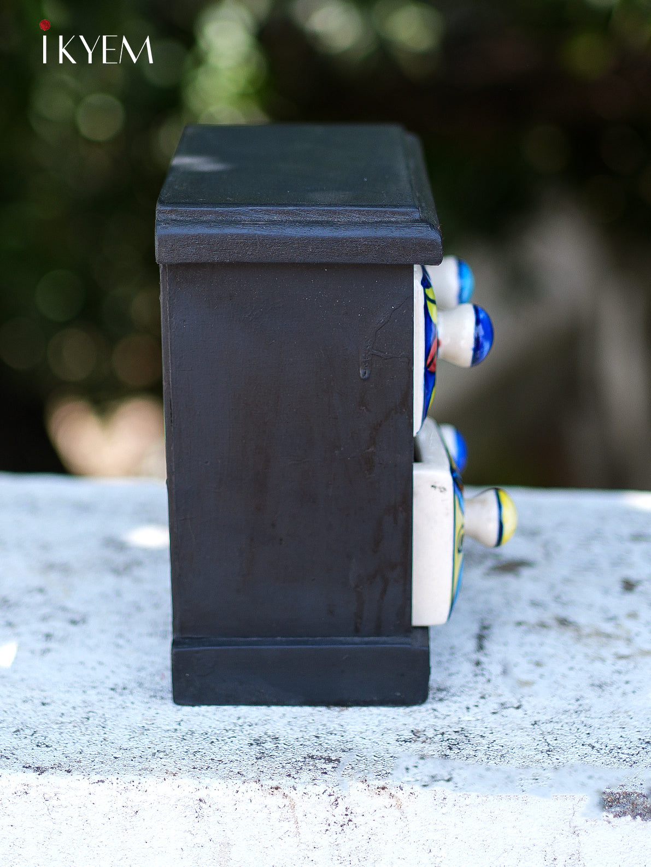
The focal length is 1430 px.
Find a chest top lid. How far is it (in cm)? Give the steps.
Position in the image: (297, 197)
Edge pixels: (162, 194), (432, 199)
Span in the image = √((432 − 162)² + (199 − 194)²) = 270 px
Physical span ≈ 11.5 cm
Depth = focal length × physical span ÷ span in the image = 1430 × 11.5 ÷ 270 = 60.9 cm
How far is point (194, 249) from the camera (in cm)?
58.7
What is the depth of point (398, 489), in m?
0.62
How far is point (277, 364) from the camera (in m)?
0.61
